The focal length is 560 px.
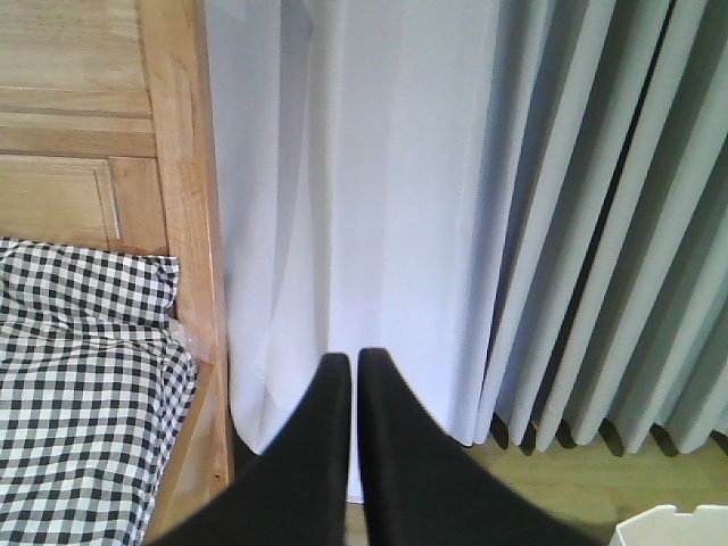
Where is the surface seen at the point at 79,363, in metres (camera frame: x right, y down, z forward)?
(-0.315, 0.130, 0.661)

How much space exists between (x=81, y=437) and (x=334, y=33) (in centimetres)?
56.0

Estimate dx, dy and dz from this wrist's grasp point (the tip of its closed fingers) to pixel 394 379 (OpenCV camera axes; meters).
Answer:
(0.007, -0.007, -0.018)

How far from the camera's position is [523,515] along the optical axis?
0.213ft

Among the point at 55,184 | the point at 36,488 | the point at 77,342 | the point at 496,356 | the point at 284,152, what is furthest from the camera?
the point at 496,356

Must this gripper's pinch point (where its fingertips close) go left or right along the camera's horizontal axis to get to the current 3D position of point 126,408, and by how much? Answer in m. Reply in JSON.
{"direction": "left", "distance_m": 0.251}

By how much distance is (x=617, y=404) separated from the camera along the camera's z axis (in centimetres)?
130.2

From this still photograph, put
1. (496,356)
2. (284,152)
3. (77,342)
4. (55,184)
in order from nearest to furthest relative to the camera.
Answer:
(77,342), (55,184), (284,152), (496,356)

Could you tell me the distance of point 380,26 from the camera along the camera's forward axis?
30.15 inches

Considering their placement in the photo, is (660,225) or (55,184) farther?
(660,225)

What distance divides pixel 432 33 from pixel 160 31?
13.95 inches

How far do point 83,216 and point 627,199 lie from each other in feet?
2.800

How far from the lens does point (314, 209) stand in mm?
859

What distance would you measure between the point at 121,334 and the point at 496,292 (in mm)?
674

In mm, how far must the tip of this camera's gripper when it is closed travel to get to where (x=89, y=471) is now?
558

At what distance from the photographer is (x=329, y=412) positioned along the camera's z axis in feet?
0.301

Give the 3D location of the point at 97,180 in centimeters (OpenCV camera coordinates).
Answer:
(-33.9, -9.4, 76.0)

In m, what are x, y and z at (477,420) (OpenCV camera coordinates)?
(0.267, 0.365, 1.230)

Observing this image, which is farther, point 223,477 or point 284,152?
point 223,477

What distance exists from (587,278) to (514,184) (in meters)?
0.233

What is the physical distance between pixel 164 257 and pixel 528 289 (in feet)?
2.142

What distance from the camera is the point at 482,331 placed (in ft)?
3.612

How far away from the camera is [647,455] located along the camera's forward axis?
4.307 ft

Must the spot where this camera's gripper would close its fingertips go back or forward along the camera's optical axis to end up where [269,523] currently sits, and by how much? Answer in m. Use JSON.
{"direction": "back", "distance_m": 0.058}

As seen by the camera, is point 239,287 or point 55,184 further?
point 239,287

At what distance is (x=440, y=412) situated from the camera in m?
1.020

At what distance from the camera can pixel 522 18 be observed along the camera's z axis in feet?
2.772
